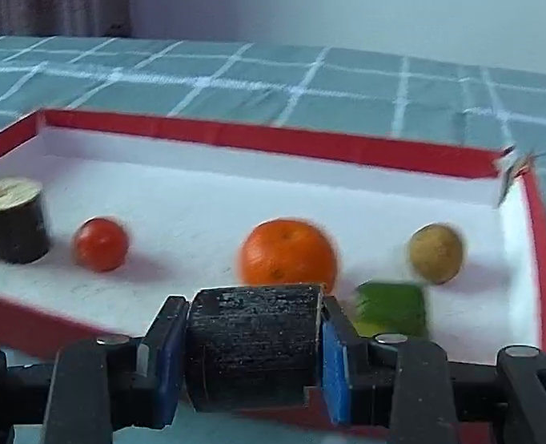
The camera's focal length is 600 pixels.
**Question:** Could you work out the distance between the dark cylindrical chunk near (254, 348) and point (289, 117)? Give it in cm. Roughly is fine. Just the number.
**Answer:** 37

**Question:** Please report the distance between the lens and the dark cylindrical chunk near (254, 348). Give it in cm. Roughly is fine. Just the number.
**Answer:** 13

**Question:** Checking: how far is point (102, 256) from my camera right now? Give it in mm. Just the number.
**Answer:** 282

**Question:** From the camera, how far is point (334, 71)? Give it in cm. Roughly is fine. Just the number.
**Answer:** 59

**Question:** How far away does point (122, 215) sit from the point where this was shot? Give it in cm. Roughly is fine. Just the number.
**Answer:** 34

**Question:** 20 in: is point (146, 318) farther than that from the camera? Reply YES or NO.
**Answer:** NO

